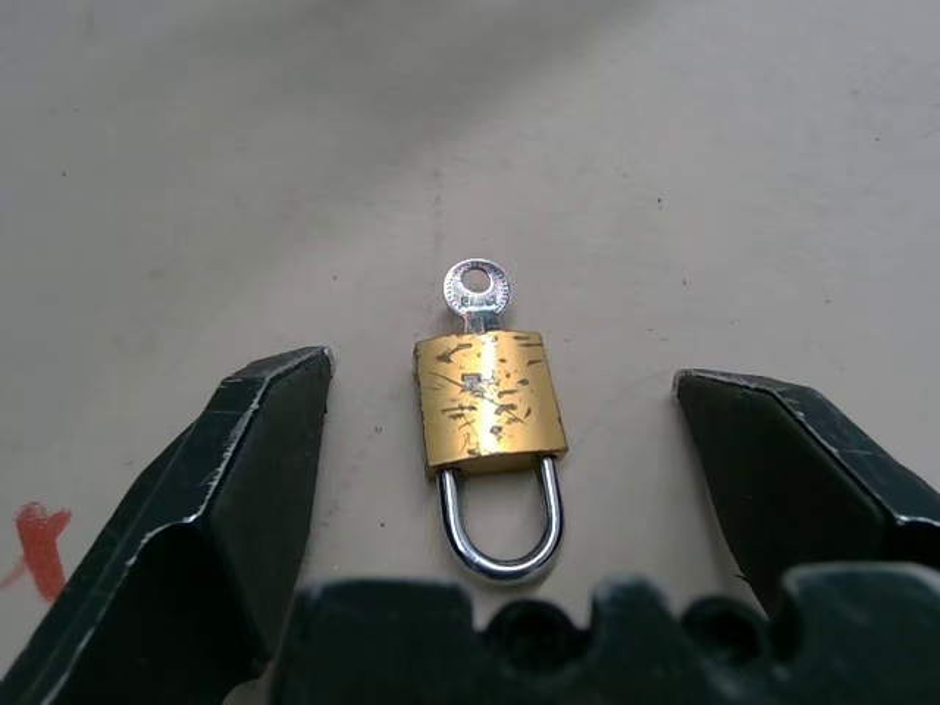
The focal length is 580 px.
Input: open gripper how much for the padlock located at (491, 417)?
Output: around 0.9 inches
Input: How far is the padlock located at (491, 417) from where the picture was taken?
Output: around 3.7 inches
